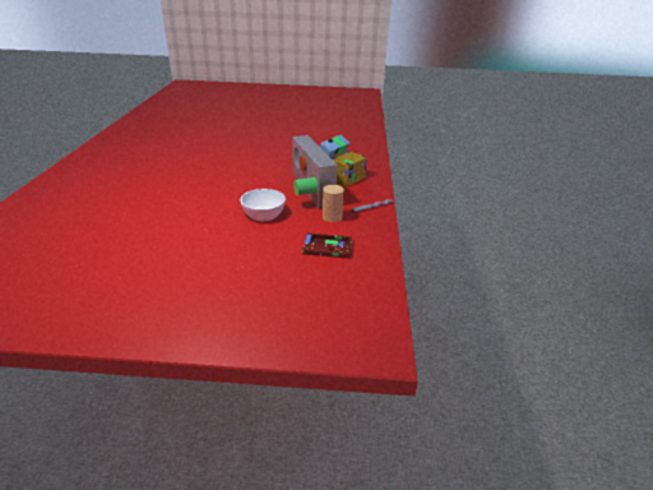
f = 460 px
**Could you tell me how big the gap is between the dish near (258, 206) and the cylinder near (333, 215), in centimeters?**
7.1 centimetres

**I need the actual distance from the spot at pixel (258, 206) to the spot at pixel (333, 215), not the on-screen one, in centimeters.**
15.4 centimetres

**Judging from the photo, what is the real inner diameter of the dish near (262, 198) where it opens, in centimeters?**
7.9 centimetres

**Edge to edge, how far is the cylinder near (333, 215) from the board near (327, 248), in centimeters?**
5.8 centimetres

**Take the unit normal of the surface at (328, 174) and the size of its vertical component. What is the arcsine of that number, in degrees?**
0 deg

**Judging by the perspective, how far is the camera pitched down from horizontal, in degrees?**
33 deg

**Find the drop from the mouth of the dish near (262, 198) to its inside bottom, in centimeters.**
3.0 centimetres

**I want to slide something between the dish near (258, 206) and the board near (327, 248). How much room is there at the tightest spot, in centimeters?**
7.7 centimetres

